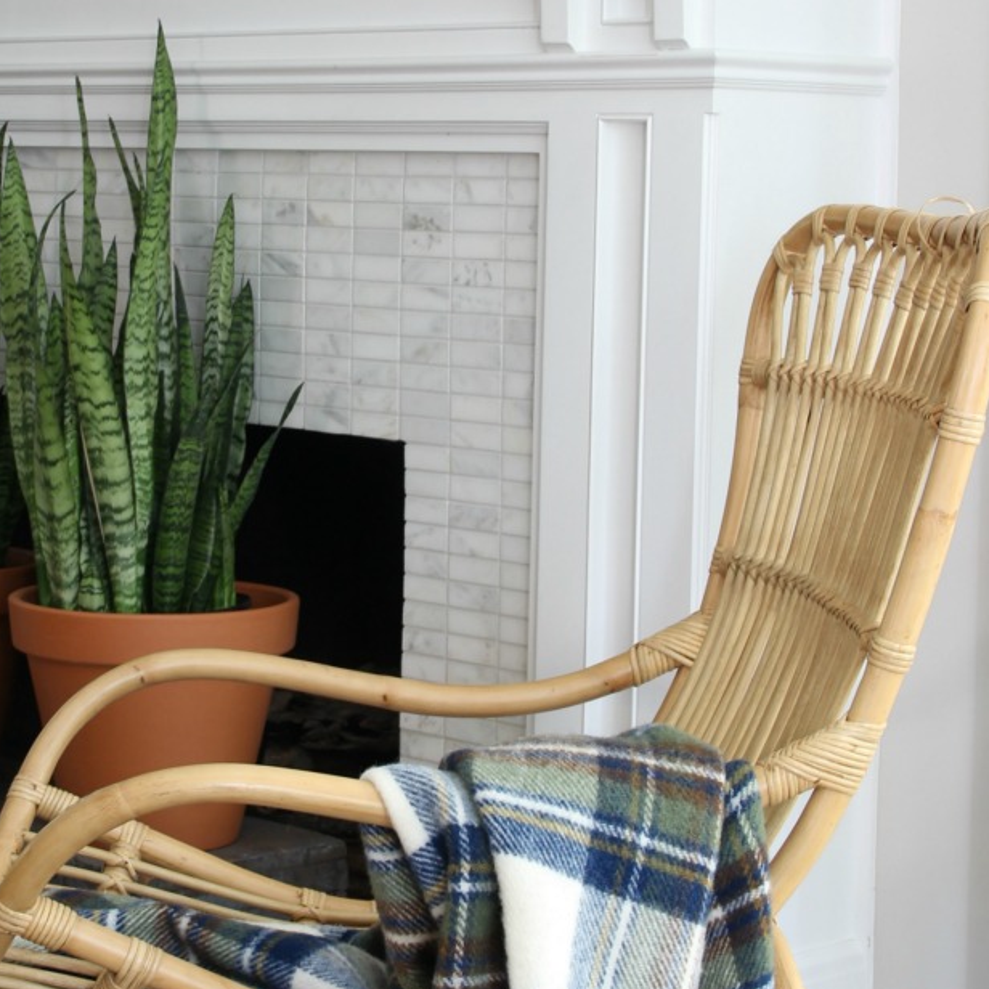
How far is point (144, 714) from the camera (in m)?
2.629
